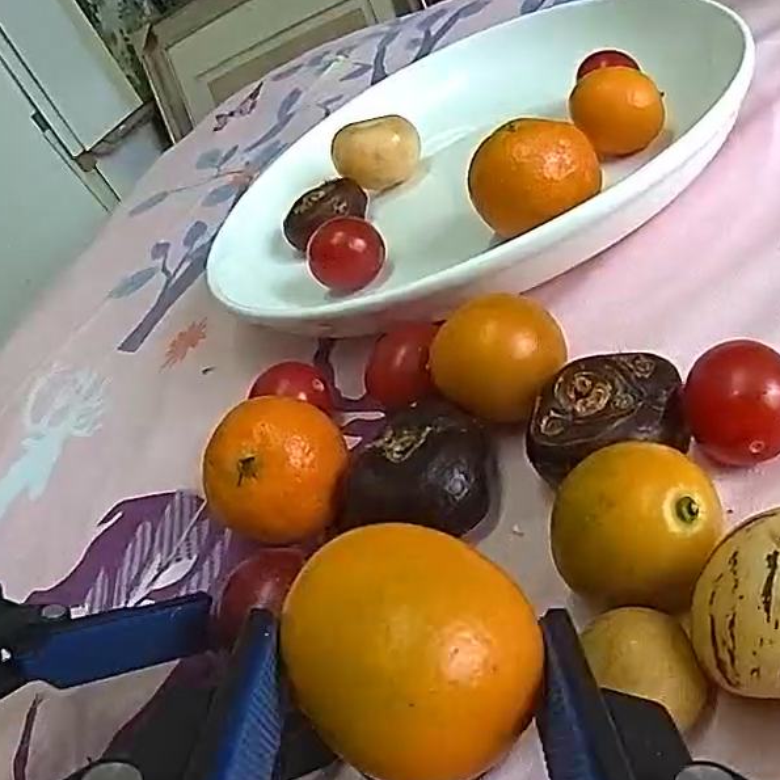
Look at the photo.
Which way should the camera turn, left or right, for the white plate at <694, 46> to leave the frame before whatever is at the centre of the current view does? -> Left
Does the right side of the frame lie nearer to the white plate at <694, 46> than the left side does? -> Yes
